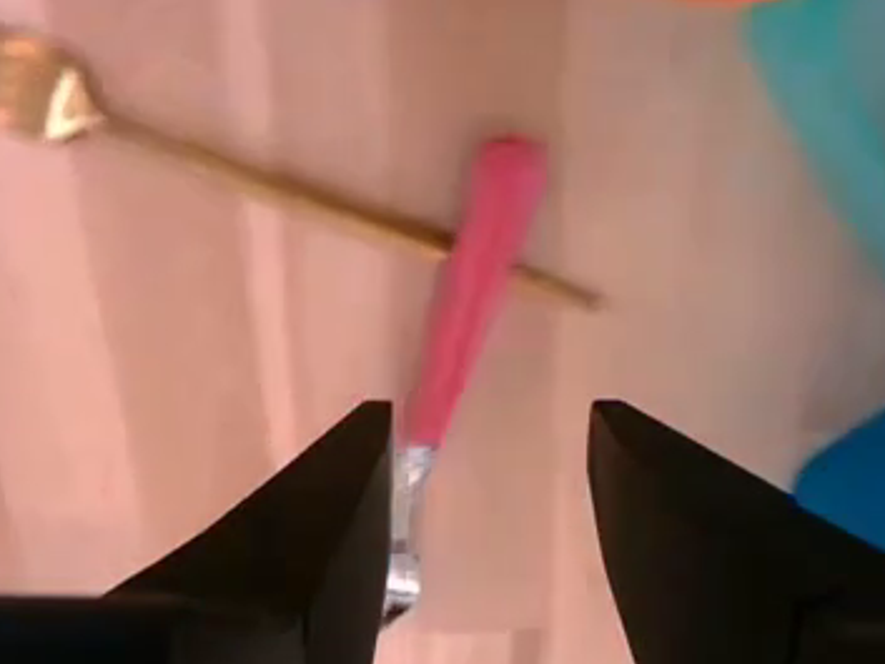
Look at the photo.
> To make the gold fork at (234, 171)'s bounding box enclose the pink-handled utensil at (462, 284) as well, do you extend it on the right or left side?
Right
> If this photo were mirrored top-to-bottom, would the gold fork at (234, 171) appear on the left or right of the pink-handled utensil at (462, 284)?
Left
